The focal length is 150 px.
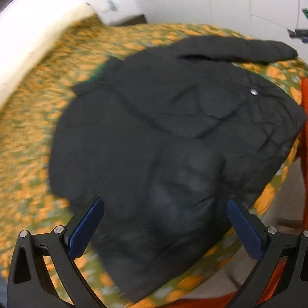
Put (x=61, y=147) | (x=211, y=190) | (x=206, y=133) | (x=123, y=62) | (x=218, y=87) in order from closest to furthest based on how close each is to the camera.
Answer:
1. (x=211, y=190)
2. (x=206, y=133)
3. (x=218, y=87)
4. (x=61, y=147)
5. (x=123, y=62)

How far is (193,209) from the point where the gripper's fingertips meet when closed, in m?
0.055

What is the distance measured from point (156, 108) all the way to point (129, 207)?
0.196m

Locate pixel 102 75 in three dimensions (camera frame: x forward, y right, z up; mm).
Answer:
(413, -175, 258)

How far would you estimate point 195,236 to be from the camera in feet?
0.532

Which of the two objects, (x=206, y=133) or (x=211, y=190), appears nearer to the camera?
(x=211, y=190)

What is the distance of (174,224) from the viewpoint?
167mm

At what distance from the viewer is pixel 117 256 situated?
0.569 feet

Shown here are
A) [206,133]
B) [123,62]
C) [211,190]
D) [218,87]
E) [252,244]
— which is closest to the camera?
[252,244]

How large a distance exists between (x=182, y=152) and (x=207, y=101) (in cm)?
12.8

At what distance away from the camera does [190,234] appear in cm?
16.5

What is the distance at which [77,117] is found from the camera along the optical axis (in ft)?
1.174

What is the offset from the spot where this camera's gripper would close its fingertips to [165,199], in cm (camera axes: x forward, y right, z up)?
(4.8, 0.5, -1.9)

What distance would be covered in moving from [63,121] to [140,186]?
0.342 metres

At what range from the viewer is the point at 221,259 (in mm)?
161

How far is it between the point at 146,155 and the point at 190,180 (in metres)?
0.077

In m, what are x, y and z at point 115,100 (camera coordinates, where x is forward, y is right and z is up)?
(0.349, -0.101, 0.138)

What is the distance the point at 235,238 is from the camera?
16.7 cm

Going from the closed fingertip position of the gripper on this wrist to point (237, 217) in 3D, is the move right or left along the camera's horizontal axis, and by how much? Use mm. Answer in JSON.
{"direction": "right", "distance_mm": 52}

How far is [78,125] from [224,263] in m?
0.409

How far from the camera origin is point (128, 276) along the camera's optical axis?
0.493 ft

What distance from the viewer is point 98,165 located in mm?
251

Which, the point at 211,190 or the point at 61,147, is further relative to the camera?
the point at 61,147

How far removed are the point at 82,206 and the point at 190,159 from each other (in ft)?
0.709

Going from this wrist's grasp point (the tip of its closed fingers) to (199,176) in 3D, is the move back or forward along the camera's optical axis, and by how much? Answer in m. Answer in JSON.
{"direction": "forward", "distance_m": 0.035}

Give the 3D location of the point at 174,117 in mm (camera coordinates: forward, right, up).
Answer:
(260, 36, 67)

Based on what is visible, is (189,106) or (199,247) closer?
(199,247)
